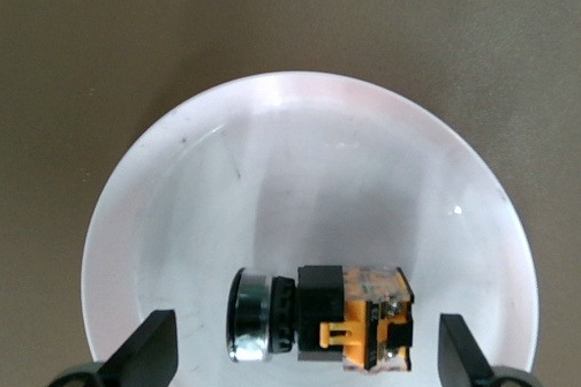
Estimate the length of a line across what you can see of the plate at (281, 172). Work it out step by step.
Real size ≈ 17.9 cm
Edges: (84, 254), (530, 254)
Apparent size = 530 - 84 = 446 px
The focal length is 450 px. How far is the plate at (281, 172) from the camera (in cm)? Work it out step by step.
Distance from the camera = focal length * real size / apparent size = 450 * 17.9 / 446 = 18.1 cm
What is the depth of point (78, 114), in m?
0.205
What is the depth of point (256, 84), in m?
0.176
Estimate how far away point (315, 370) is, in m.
0.196
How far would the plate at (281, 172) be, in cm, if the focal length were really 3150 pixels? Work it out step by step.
Distance from the camera = focal length * real size / apparent size = 3150 * 17.9 / 446 = 126.4 cm
